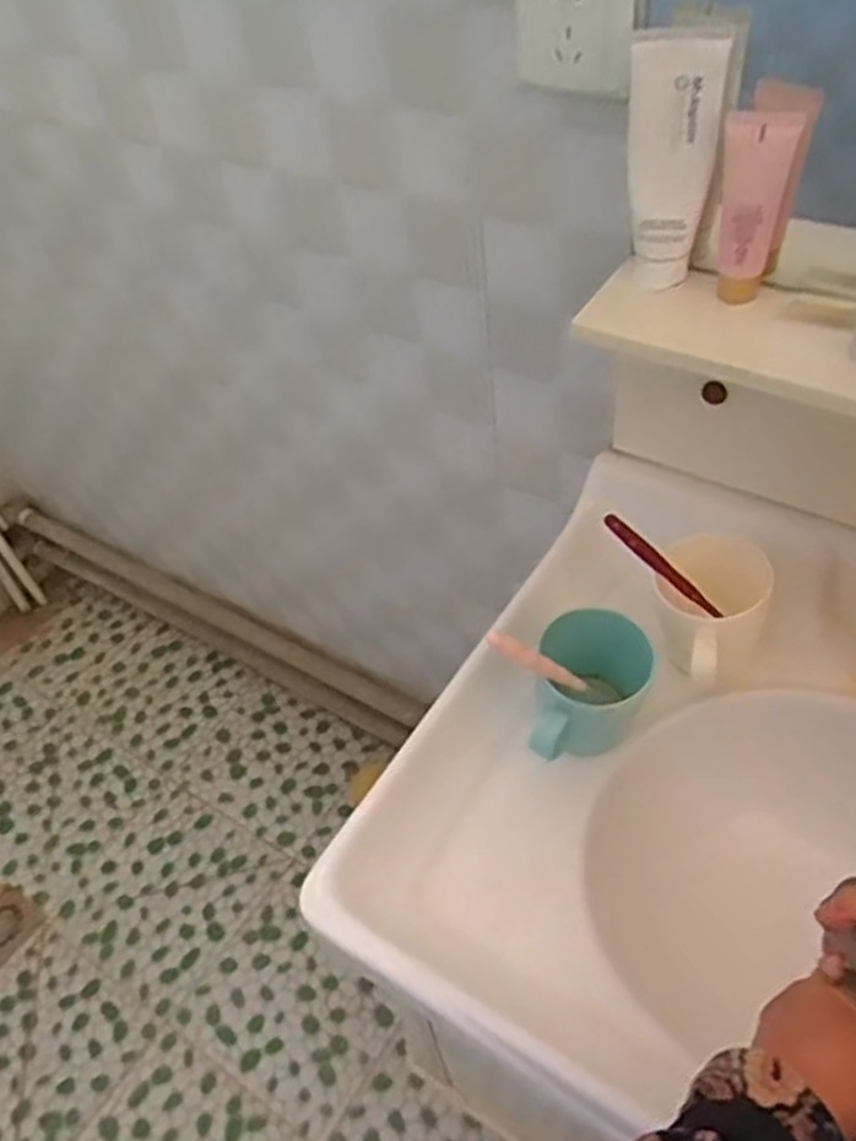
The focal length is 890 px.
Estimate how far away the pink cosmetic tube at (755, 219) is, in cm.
58.1
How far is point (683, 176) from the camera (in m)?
0.57
